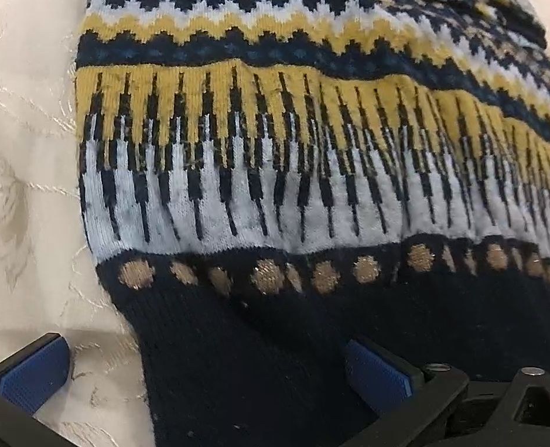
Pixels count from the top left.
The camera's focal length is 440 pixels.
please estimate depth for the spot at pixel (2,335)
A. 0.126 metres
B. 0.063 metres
A
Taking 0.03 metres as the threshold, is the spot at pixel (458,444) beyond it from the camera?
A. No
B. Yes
B
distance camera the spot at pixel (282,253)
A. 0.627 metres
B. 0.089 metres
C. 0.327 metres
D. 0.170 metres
D
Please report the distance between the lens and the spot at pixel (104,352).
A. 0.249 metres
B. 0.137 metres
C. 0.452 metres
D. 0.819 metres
B
